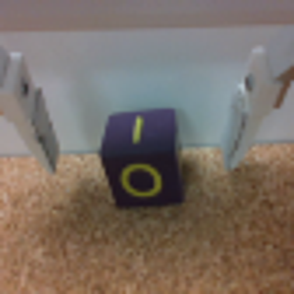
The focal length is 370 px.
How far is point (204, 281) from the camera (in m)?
0.147
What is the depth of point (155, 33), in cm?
17.7
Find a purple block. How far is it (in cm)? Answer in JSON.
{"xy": [141, 155], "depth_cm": 16.3}
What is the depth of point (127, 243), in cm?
16.8
